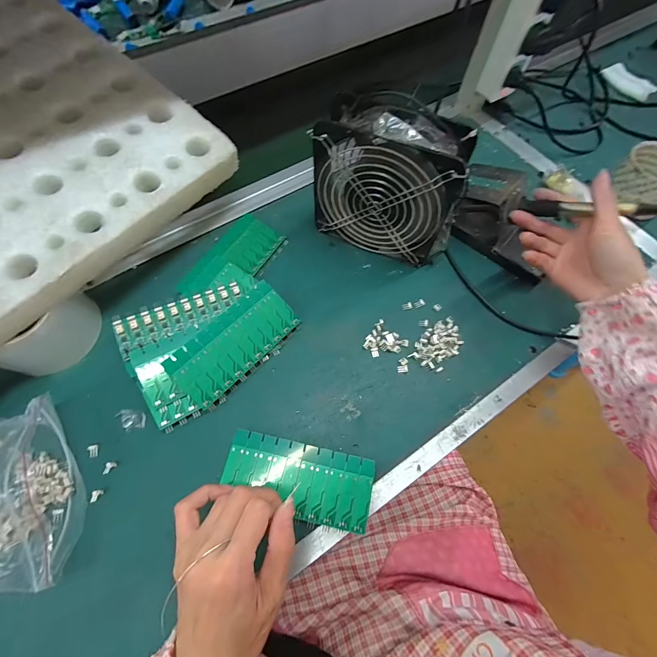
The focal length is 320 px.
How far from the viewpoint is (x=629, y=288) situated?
0.290m

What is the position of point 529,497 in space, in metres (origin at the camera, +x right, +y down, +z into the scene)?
(0.614, 0.518, 0.968)

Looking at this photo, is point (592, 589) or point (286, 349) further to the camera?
point (592, 589)

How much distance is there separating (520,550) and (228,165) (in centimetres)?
122.5

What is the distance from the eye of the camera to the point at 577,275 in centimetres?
33.2

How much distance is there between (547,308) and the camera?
0.390 metres

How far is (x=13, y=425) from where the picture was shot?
303 millimetres

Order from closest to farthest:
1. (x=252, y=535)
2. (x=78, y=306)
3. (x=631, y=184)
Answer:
(x=252, y=535), (x=78, y=306), (x=631, y=184)

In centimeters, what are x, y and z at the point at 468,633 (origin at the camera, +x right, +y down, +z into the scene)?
(11.7, 25.6, 26.3)

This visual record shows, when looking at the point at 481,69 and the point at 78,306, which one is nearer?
the point at 78,306

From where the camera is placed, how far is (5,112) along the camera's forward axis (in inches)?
13.68

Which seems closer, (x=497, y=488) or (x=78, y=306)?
(x=78, y=306)

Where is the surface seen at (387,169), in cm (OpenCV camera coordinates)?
(5.7, -15.4, 31.6)

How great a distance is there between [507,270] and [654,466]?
0.796ft

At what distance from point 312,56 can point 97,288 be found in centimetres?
56.4

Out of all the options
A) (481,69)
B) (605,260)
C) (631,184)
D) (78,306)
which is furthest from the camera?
(481,69)

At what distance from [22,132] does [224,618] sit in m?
0.487

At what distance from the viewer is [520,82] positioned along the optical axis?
1.489 ft

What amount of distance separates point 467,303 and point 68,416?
17.99 inches

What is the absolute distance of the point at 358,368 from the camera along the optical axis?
0.355 m

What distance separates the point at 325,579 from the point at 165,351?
0.339 m

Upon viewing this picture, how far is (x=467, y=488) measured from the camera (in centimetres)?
44.8

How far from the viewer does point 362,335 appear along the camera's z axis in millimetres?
369
